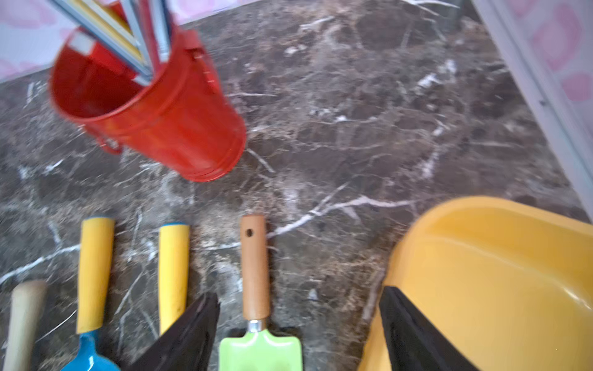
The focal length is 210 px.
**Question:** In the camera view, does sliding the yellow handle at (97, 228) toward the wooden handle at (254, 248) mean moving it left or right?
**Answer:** Right

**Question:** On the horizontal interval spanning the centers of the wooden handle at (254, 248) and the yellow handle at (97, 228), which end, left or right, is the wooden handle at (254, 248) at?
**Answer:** Right

